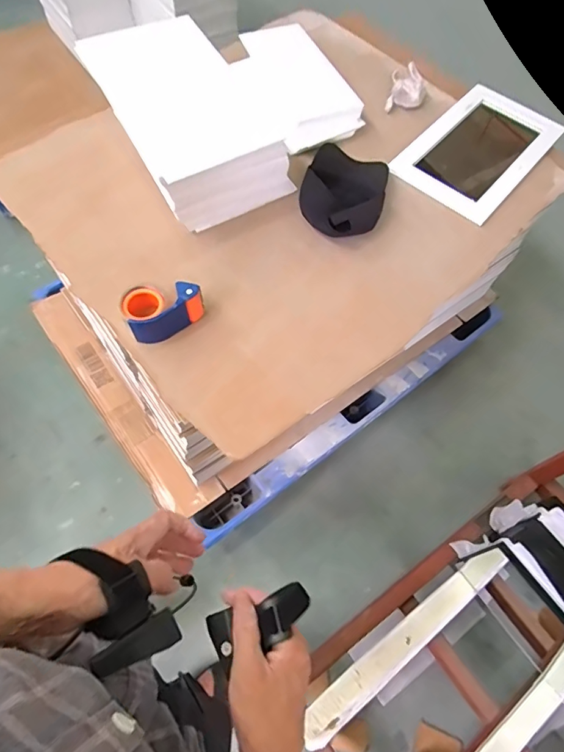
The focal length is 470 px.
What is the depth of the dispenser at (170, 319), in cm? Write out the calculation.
Edge pixels: (122, 309), (205, 309)
Physical size ≈ 15.2 cm
Apparent size = 205 − 122 = 83 px
Distance = focal length × physical size ÷ apparent size = 470 × 15.2 ÷ 83 = 86.1 cm
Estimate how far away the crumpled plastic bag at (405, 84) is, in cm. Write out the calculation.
Edge pixels: (410, 61), (410, 109)
Physical size ≈ 12.2 cm
Apparent size = 109 − 61 = 48 px
Distance = focal length × physical size ÷ apparent size = 470 × 12.2 ÷ 48 = 119.5 cm
